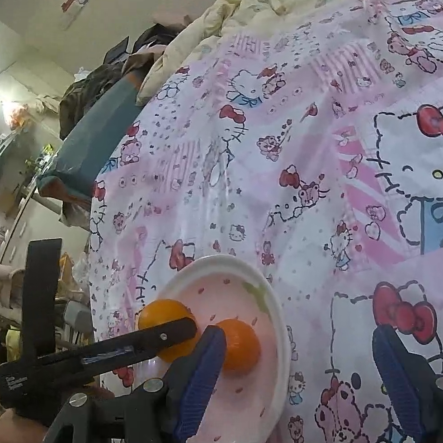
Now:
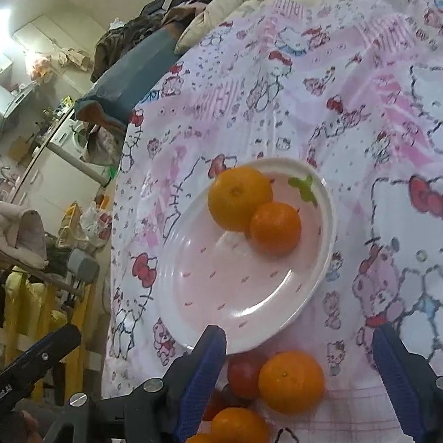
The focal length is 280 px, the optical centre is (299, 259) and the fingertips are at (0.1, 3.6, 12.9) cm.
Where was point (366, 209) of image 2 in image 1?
[326, 328]
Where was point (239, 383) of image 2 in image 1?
out of view
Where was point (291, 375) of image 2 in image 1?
out of view
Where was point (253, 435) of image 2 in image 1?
out of view
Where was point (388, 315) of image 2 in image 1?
out of view
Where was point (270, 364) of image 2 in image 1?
out of view
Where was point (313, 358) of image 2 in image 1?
out of view
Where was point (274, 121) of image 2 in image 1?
[226, 202]
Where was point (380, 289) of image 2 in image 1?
[341, 427]
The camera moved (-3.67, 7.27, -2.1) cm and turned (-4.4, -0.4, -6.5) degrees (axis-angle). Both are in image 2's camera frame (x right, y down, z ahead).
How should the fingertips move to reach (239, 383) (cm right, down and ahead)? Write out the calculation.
In image 1: out of view, so can't triangulate
Depth by eye: about 18.7 cm
Right of the camera: about -4.3 cm
Down from the camera: about 9.1 cm
Offset = (right, down, depth) - fingertips = (-4.3, 9.1, 18.7) - (0.1, 3.6, 12.9) = (-4.4, 5.5, 5.8) cm
Between the fingers? no
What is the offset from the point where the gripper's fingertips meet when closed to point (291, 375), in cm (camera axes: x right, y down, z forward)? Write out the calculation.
In image 1: out of view, so can't triangulate
Depth by eye: about 16.5 cm
Right of the camera: about -0.5 cm
Down from the camera: about 7.3 cm
Offset = (right, down, depth) - fingertips = (-0.5, 7.3, 16.5) - (0.1, 3.6, 12.9) = (-0.6, 3.7, 3.6) cm
Between the fingers? no
